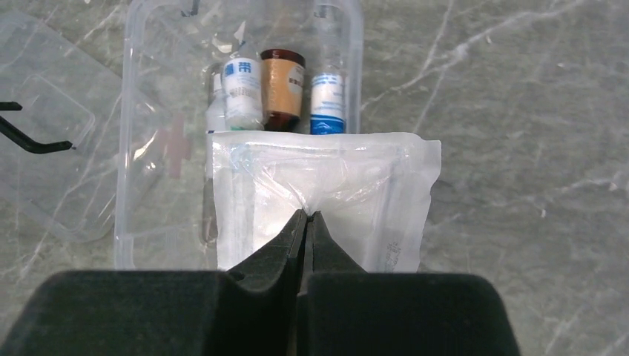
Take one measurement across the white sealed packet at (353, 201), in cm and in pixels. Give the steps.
True size ≈ 11.6 cm
Endpoints: (215, 201), (429, 202)
Size in the image = √((429 − 215)² + (202 − 201)²) = 214 px
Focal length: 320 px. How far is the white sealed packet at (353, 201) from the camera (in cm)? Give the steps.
Depth = focal length × true size ÷ size in the image = 320 × 11.6 ÷ 214 = 17.3 cm
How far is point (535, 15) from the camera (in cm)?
33.0
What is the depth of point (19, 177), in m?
0.350
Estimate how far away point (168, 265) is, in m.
0.341
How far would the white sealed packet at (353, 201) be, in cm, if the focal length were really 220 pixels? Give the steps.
Depth = focal length × true size ÷ size in the image = 220 × 11.6 ÷ 214 = 11.9 cm
